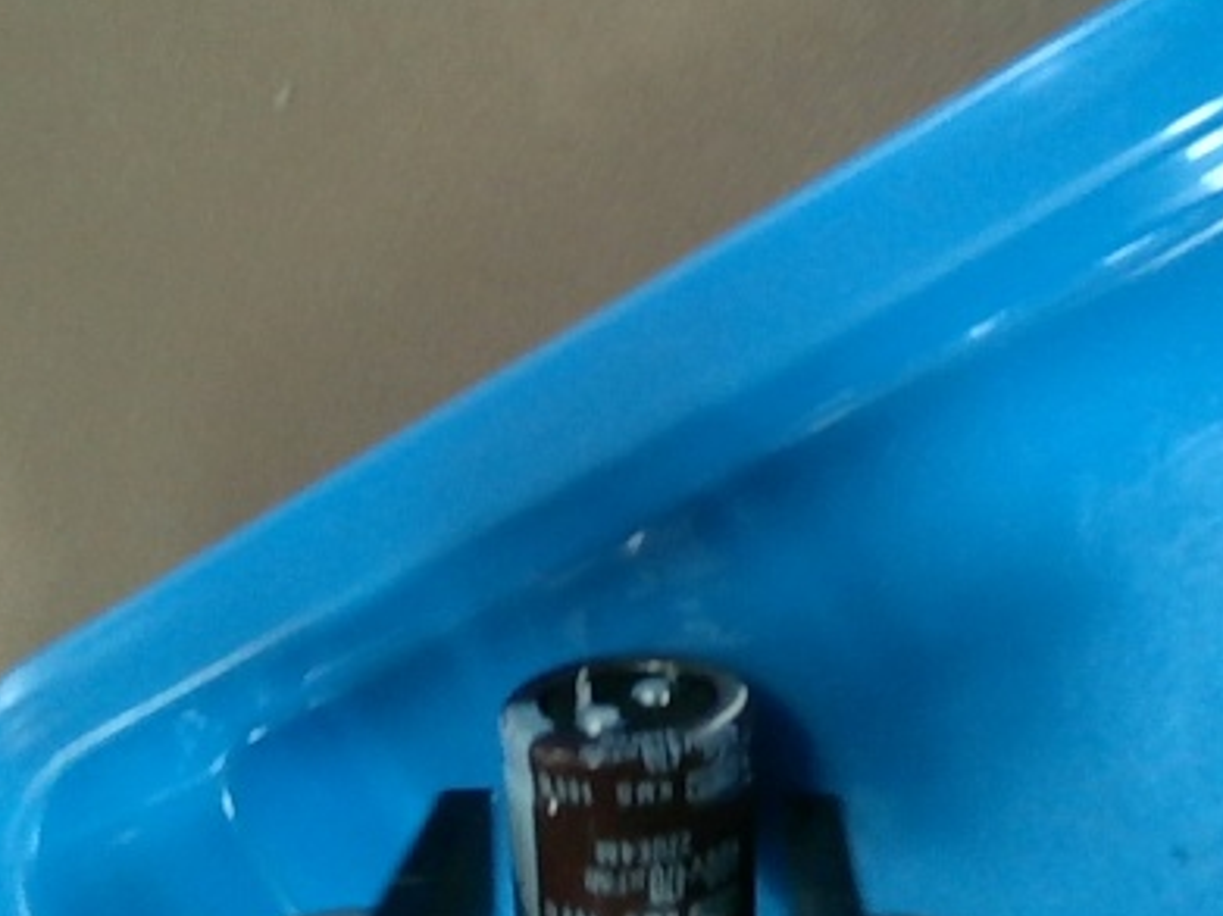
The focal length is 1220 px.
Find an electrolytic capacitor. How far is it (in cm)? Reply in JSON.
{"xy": [630, 880], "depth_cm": 13.1}
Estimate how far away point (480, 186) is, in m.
0.150
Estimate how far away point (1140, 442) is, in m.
0.136
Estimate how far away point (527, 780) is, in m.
0.132
